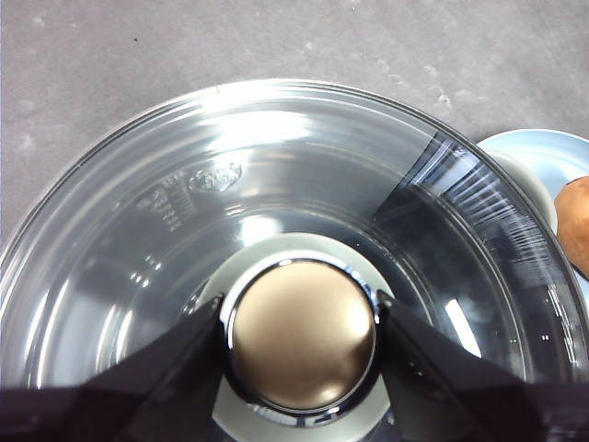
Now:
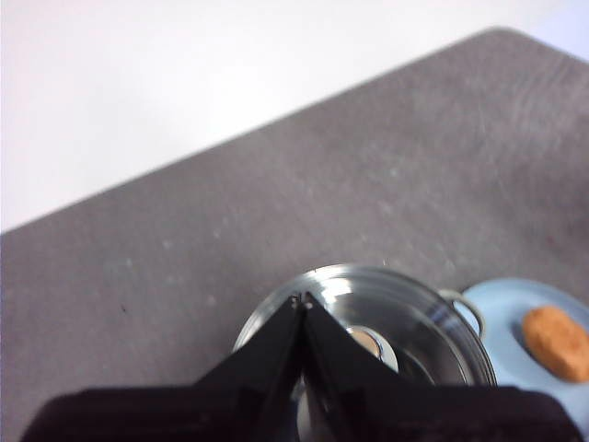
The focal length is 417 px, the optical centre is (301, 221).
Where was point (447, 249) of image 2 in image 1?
[443, 74]
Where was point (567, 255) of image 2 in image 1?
out of view
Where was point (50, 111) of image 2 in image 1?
out of view
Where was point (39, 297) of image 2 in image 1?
out of view
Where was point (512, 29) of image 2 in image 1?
out of view
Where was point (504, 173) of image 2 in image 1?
out of view
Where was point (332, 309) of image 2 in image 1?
[248, 177]
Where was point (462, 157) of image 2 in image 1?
out of view
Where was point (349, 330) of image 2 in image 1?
[285, 261]
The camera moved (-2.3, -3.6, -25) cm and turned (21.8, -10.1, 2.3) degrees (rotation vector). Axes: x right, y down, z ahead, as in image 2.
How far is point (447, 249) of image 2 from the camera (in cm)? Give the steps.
Match in image 1: (443, 74)
Lens distortion: small
Corrected for the turn = (443, 74) rotated by (-21.8, 10.1, -2.3) degrees = (517, 227)
Parallax in x = 517 - 447 = 70 px
Pixels from centre = 517 - 301 = 216 px
Depth = (focal length * move right - pixels from centre * move ahead) / parallax = (417 * (-2.3) - 216 * (-25)) / 70 = (-959.1 - (-5400)) / 70 = 4440.9 / 70 = 63.4 cm
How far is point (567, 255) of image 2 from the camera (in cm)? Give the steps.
Match in image 1: out of view, so can't triangulate
Depth ≈ 61.0 cm
